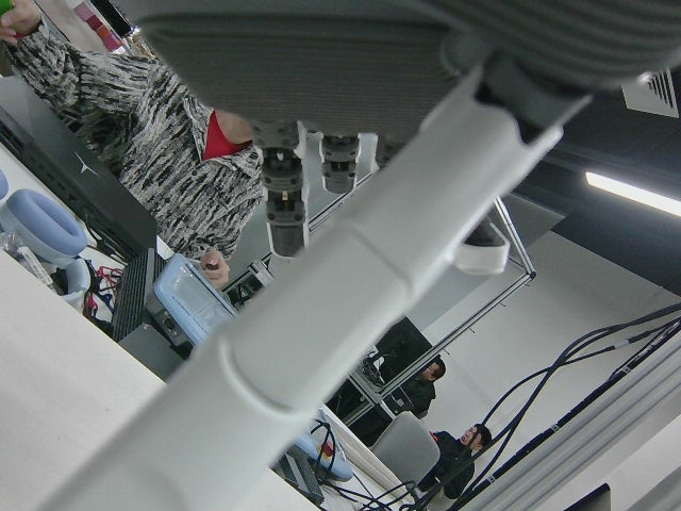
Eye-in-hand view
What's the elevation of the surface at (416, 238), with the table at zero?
Approx. 20.6 cm
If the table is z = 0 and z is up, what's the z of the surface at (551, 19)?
Approx. 23.6 cm
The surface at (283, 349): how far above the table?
Approx. 18.2 cm
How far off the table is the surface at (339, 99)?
Approx. 21.4 cm
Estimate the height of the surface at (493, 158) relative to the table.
Approx. 22.3 cm
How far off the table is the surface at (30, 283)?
Approx. 0.0 cm
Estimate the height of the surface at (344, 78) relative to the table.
Approx. 21.6 cm
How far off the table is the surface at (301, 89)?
Approx. 21.0 cm
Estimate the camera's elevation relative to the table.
Approx. 19.7 cm
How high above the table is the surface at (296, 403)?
Approx. 17.9 cm
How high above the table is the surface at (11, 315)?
Approx. 0.0 cm
